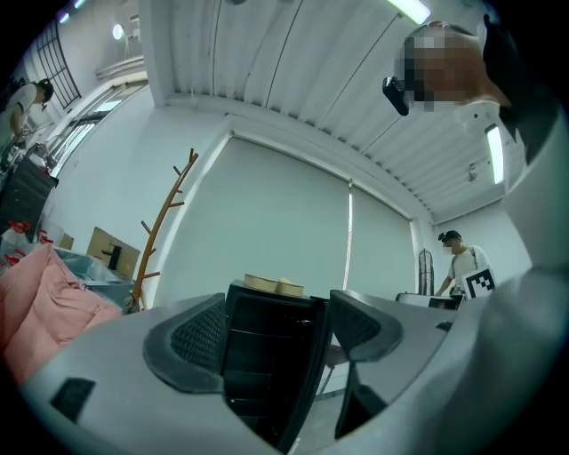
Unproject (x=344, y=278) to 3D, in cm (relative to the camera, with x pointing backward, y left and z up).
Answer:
(-130.4, -66.7, -55.3)

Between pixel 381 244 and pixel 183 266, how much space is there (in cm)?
231.5

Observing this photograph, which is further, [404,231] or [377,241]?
[404,231]

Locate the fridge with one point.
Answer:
(267, 355)

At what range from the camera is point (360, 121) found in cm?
121.5

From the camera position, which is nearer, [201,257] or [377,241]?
[201,257]

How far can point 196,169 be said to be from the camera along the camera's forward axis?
1.021 meters

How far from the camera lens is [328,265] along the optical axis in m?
1.293

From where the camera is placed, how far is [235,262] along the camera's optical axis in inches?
41.23

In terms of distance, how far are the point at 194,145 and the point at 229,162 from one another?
401 mm

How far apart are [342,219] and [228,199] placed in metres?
1.283

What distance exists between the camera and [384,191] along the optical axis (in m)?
1.773

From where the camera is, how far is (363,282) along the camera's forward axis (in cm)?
137.6

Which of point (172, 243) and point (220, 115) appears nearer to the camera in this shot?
point (172, 243)

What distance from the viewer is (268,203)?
4.234ft

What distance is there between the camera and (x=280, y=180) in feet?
4.657

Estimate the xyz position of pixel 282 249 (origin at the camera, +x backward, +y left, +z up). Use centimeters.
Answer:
(-120.1, -0.1, -20.2)

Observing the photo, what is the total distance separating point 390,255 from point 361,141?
5.459ft

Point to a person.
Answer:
(462, 266)
